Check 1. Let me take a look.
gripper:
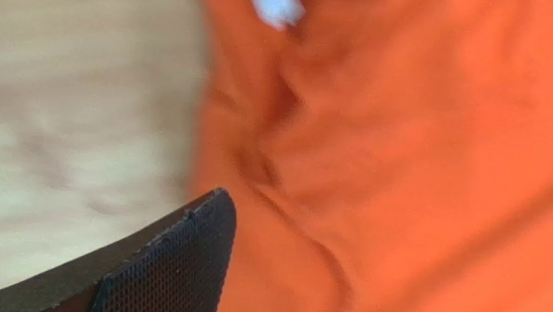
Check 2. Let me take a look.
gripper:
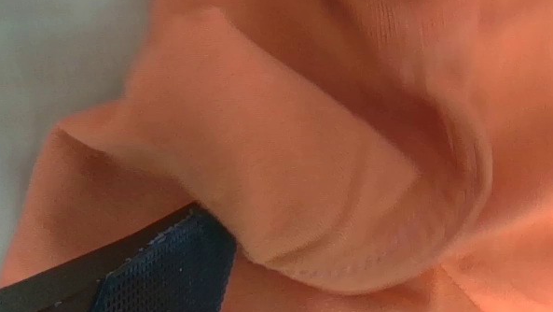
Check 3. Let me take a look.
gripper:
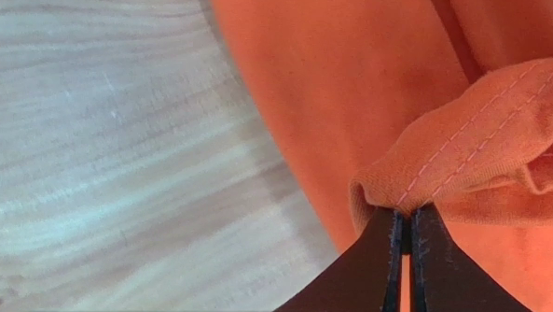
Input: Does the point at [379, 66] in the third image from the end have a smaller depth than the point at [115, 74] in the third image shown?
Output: Nope.
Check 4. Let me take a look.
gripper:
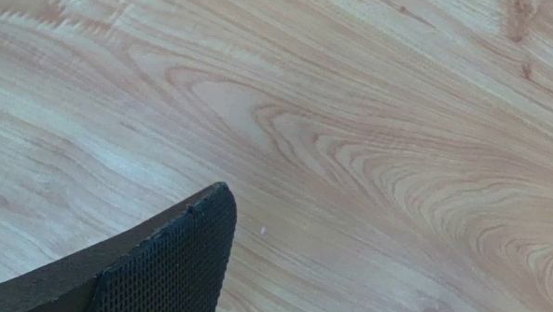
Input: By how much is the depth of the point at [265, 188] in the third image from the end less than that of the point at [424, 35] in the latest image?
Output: 17.0 centimetres.
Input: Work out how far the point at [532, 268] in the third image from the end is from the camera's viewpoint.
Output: 18.4 centimetres.
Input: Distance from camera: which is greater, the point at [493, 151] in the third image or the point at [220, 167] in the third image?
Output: The point at [220, 167] in the third image.
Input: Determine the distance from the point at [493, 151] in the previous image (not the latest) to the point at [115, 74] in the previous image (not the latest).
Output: 13.2 centimetres.
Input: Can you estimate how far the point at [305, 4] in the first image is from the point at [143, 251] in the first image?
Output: 20.9 centimetres.
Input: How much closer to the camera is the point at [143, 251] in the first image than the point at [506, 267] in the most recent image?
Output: 19.0 centimetres.
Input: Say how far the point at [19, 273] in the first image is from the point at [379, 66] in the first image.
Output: 18.5 centimetres.
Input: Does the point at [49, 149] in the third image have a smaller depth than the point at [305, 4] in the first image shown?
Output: Yep.
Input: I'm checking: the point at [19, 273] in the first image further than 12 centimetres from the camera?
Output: Yep.
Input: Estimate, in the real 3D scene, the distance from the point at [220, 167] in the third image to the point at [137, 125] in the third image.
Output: 3.1 centimetres.
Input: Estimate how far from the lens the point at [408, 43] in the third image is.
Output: 20.9 centimetres.
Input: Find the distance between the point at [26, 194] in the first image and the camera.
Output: 28.6 centimetres.
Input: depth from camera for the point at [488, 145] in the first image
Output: 31.6 centimetres.
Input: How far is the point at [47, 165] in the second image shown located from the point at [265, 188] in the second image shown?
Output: 4.7 centimetres.
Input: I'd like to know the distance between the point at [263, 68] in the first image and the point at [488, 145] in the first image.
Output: 12.7 centimetres.
